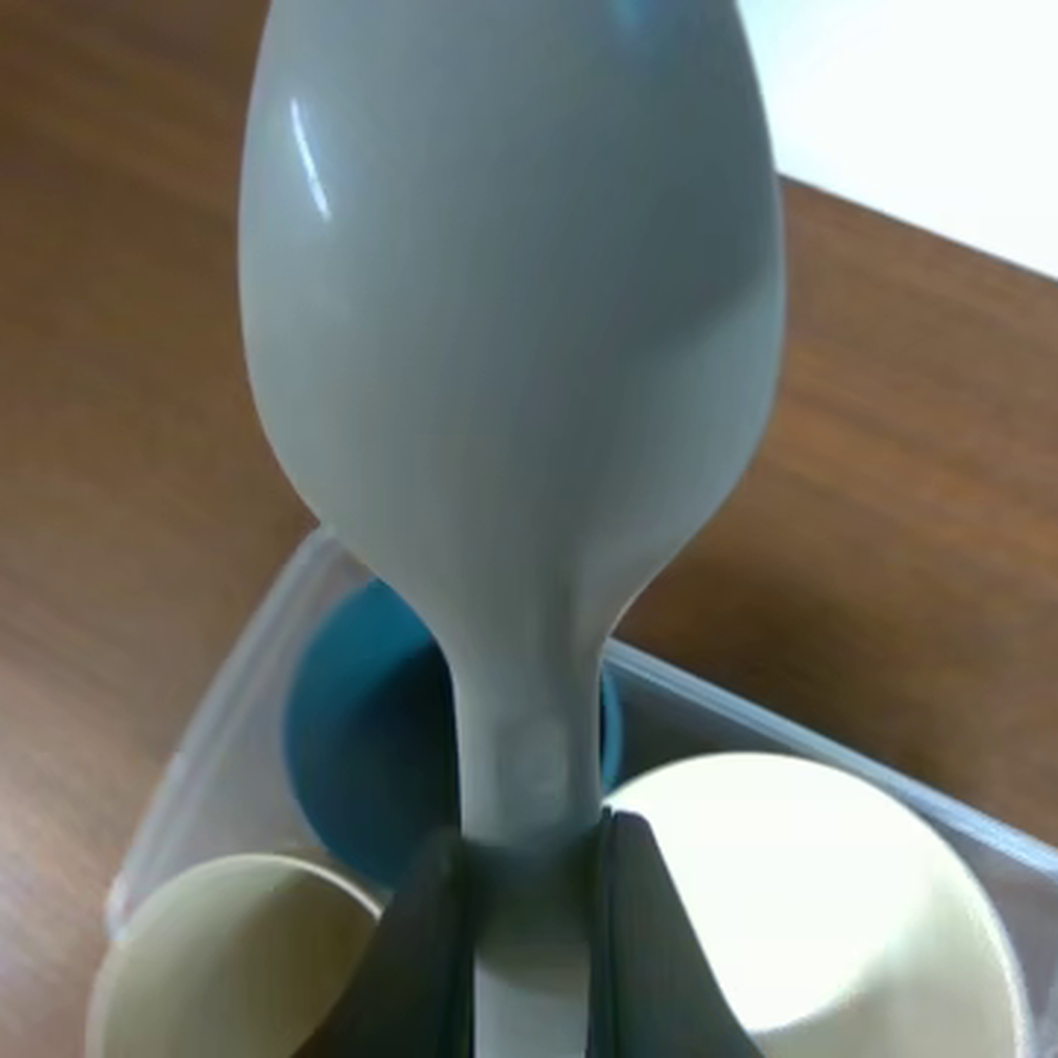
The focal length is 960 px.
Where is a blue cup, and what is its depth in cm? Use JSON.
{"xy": [368, 733], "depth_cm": 29.5}
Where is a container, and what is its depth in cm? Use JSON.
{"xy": [224, 809], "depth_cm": 45.9}
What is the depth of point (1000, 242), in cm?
47.2
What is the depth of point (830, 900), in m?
0.385
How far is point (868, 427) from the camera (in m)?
0.464
